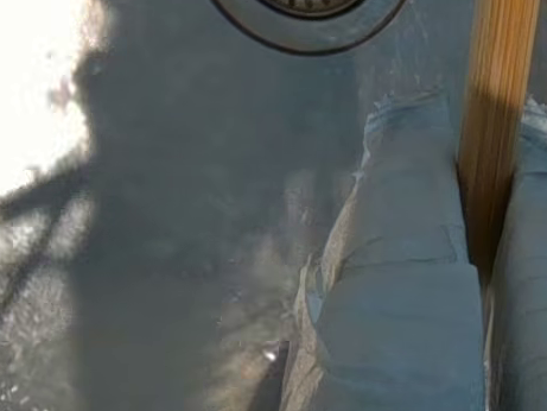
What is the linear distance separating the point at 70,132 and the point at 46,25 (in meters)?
0.049

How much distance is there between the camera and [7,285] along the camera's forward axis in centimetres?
36.7

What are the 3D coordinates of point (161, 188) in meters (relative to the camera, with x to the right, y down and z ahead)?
(-0.052, -0.009, 0.383)

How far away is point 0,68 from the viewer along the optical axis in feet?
1.178

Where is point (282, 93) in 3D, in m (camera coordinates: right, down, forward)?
(0.006, -0.058, 0.395)

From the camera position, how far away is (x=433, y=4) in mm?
414

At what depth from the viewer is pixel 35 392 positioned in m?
0.372

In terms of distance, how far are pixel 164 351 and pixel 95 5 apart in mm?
167

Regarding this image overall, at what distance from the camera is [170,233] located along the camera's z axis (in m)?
0.385

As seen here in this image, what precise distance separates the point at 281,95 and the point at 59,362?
16.4cm

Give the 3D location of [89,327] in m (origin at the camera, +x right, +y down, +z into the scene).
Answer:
(-0.083, 0.056, 0.377)

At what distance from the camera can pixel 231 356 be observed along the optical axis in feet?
1.295

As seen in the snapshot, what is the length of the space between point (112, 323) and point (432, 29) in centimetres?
22.6

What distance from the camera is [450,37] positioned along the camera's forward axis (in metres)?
0.420

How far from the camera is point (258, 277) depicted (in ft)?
1.301

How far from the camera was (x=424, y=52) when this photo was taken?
0.415 metres

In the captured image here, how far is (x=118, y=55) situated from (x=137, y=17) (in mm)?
20

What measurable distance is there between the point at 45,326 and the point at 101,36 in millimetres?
135
